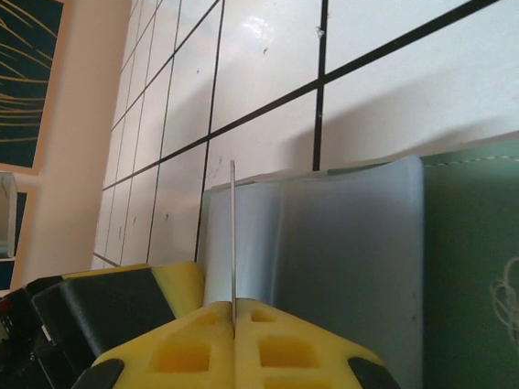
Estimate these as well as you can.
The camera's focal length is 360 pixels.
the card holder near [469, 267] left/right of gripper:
right
